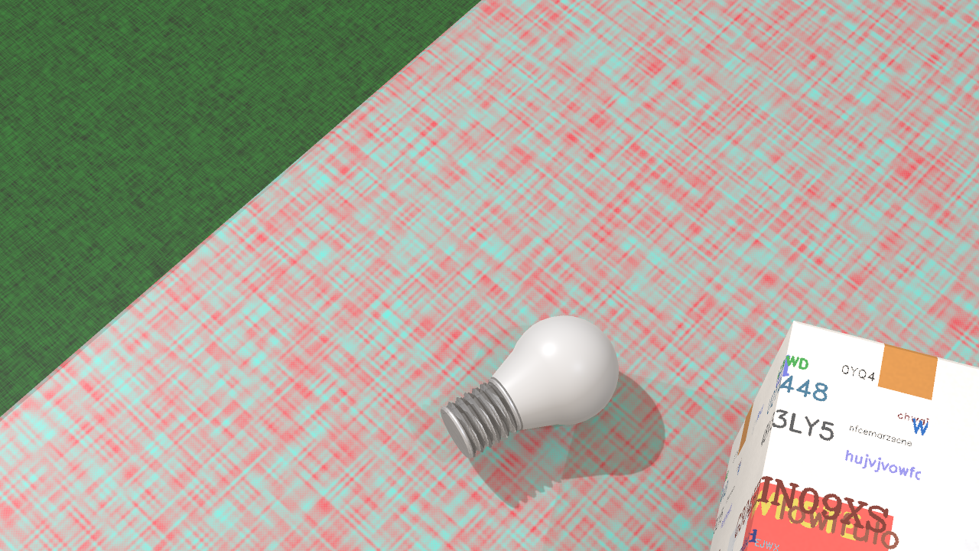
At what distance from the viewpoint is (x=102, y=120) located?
1330 mm

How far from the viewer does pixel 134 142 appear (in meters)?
1.32

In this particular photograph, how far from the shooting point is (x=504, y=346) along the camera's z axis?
34.9 centimetres

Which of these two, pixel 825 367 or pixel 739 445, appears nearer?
pixel 825 367

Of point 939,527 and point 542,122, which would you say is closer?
point 939,527

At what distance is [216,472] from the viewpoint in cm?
33.3

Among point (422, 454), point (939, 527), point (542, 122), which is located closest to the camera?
point (939, 527)

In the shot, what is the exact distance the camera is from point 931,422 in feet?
0.87

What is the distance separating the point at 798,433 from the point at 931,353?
101 mm

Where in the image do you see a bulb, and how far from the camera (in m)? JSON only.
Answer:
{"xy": [538, 385], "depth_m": 0.321}

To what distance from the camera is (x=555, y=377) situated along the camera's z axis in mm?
320

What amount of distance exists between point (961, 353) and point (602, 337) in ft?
0.30

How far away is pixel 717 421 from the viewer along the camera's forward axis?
0.34 metres

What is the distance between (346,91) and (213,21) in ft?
0.51

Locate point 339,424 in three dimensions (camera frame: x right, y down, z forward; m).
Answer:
(-0.036, 0.035, 0.339)

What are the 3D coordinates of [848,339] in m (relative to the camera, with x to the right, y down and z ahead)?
(0.069, 0.012, 0.272)

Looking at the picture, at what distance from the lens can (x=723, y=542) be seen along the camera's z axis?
30.0cm
